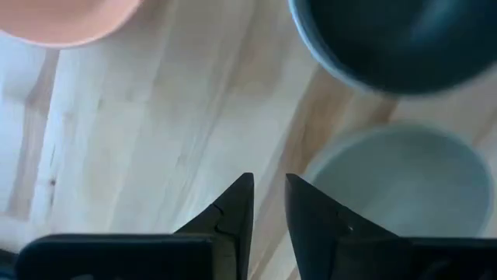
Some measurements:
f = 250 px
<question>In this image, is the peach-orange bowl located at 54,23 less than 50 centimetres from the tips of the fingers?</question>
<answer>yes</answer>
